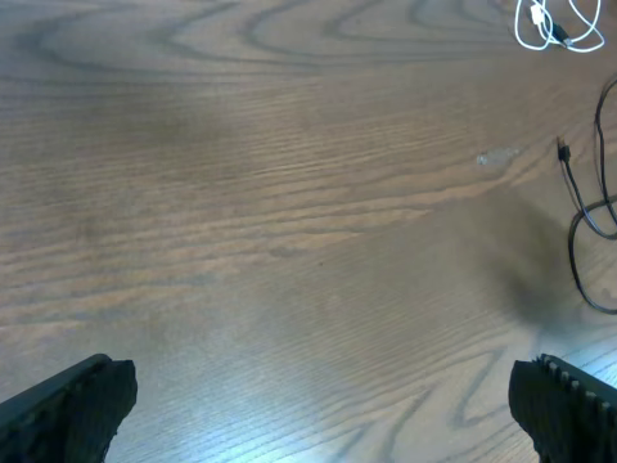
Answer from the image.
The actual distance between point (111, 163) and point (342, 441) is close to 33.4 centimetres.
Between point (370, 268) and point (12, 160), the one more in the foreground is point (12, 160).
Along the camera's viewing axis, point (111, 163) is 37.9 centimetres out.
